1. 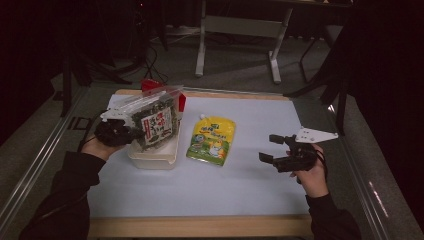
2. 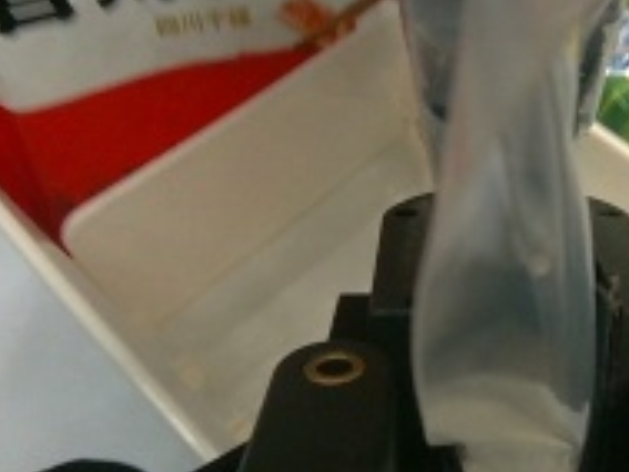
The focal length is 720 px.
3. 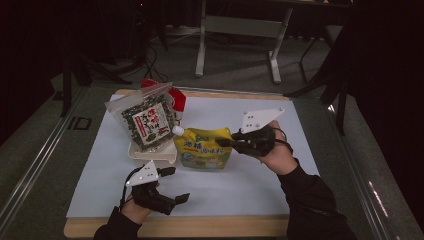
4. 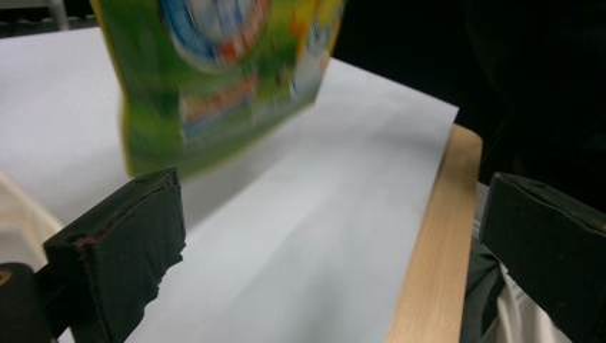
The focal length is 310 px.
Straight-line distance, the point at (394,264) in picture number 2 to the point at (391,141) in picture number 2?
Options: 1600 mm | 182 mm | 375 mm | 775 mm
182 mm
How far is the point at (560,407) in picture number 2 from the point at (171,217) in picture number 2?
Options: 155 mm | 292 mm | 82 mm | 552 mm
155 mm
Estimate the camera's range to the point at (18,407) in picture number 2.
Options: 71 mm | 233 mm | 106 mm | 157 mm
233 mm
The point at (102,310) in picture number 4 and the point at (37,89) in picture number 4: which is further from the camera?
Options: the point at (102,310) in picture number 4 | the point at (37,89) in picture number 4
the point at (37,89) in picture number 4
